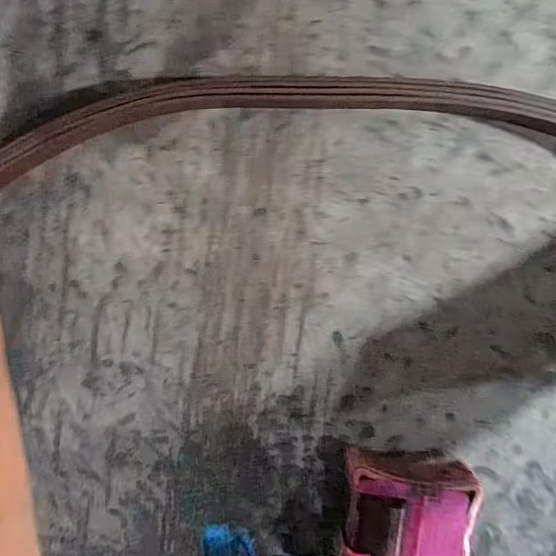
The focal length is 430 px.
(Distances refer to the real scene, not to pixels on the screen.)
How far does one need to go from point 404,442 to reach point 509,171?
0.889ft

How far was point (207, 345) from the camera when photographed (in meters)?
0.430

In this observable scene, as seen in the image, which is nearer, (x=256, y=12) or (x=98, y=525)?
(x=256, y=12)

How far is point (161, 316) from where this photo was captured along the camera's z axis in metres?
0.426

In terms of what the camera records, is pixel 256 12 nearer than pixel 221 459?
Yes

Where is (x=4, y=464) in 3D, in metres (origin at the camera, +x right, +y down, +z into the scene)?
(-0.132, 0.089, 0.203)

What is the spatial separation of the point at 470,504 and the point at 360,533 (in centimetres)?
10.1

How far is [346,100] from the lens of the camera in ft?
1.295

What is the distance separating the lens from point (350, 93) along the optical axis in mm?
394

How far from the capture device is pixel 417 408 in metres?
0.442

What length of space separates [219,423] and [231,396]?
0.031m

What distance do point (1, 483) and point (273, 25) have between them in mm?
392

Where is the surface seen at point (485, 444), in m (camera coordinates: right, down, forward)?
(0.195, 0.157, 0.449)

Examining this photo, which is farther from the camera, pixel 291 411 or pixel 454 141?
pixel 291 411

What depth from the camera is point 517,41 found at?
0.390m

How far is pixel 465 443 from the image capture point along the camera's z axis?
17.65 inches

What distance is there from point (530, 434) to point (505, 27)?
371 mm

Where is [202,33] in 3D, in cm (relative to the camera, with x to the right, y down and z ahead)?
(-7.0, -22.5, 38.1)

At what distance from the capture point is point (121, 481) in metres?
0.449

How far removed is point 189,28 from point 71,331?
314 mm

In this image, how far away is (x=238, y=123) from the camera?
399mm
